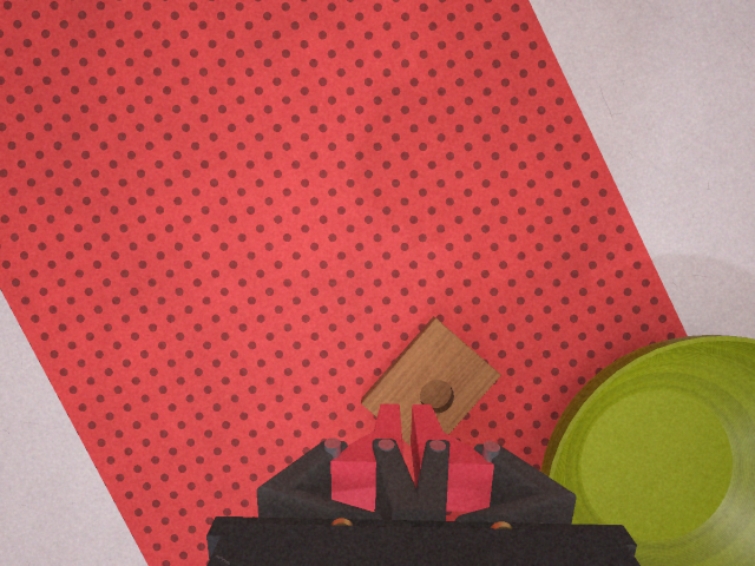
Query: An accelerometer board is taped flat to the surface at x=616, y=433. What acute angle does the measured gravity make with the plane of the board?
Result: 90 deg
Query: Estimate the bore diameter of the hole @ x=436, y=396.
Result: 2 centimeters
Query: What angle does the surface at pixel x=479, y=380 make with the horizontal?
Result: 0 deg
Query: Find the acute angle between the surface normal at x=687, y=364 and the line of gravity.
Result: 35 deg
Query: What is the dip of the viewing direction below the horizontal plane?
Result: 88 deg
